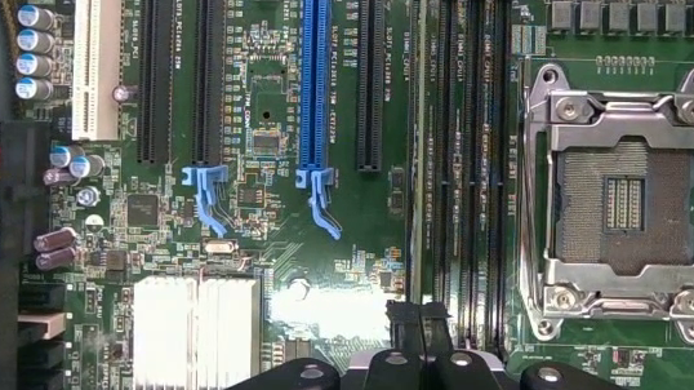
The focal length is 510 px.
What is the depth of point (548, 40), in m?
0.191
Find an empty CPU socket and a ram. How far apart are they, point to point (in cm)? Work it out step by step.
Empty CPU socket: at (622, 200), depth ≈ 18.7 cm
Ram: at (419, 137), depth ≈ 18.8 cm
Difference in the image plane ≈ 7.8 cm
Depth difference = 18.8 − 18.7 = 0.1 cm
Distance = √(difference in the image plane² + depth difference²) = √(7.8² + 0.1²) = 7.8 cm
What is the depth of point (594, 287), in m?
0.185
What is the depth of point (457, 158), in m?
0.190
